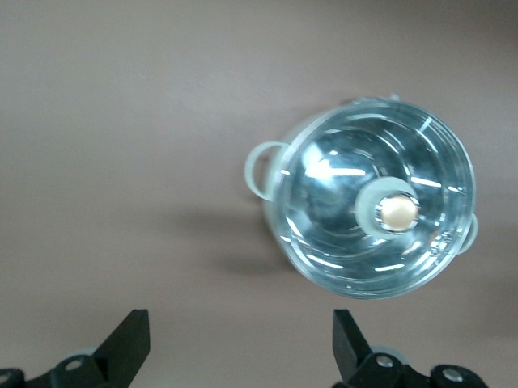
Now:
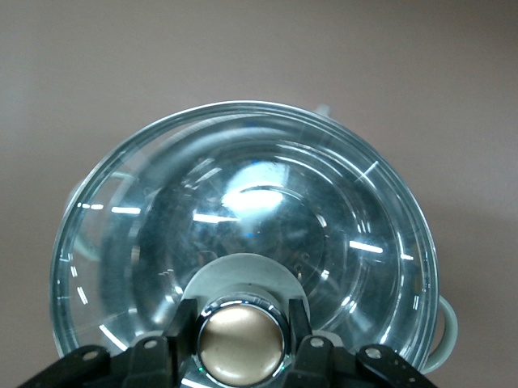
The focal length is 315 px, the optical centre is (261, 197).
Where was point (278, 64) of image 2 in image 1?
[345, 61]
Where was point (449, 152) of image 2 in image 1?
[461, 120]
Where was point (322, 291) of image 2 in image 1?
hidden
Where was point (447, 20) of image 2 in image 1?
[460, 26]
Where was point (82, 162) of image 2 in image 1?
[207, 139]
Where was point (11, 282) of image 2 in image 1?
[158, 229]
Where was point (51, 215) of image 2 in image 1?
[185, 179]
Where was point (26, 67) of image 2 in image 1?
[161, 69]
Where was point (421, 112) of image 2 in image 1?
[442, 93]
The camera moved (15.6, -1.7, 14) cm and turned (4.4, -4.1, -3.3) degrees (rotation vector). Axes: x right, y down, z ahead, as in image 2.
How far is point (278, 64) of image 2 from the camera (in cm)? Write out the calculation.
Match in image 1: (345, 61)
Lens distortion: small
Without the rotation = (345, 61) rotated by (-4.4, 4.1, 3.3) degrees = (374, 92)
Disparity in x = 374 - 278 = 96 px
Pixels from centre = 374 - 261 = 113 px
Depth = (focal length * move right - pixels from centre * move ahead) / disparity = (315 * 15.6 - 113 * 14) / 96 = (4914 - 1582) / 96 = 3332 / 96 = 34.7 cm
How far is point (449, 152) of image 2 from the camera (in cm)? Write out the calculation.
Match in image 1: (461, 120)
Lens distortion: small
Without the rotation = (461, 120) rotated by (-4.4, 4.1, 3.3) degrees = (495, 155)
Disparity in x = 495 - 449 = 46 px
Pixels from centre = 495 - 261 = 234 px
Depth = (focal length * move right - pixels from centre * move ahead) / disparity = (315 * 15.6 - 234 * 14) / 46 = (4914 - 3276) / 46 = 1638 / 46 = 35.6 cm
